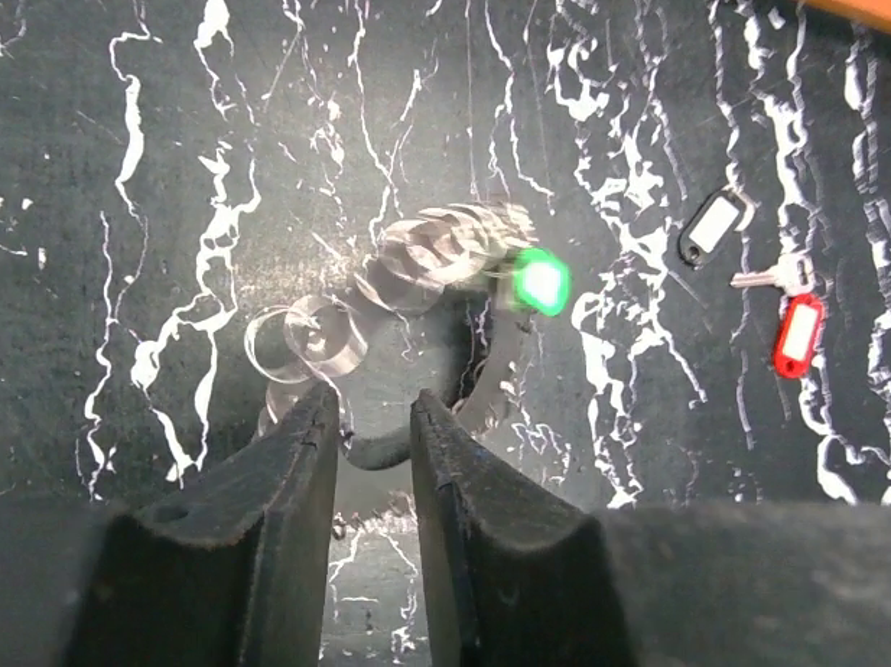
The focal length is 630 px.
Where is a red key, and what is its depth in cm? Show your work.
Position in the image: (803, 316)
Edges: (786, 377), (810, 295)
Size in pixels = √((810 - 786)² + (377 - 295)²) = 85 px
Physical size ≈ 4.9 cm
Depth = focal length × physical size / size in pixels = 630 × 4.9 / 85 = 36.3 cm
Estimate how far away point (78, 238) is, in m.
0.271
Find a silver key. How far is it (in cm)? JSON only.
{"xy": [790, 276], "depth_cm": 35.1}
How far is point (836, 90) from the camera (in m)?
0.367
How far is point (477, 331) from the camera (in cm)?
30.8
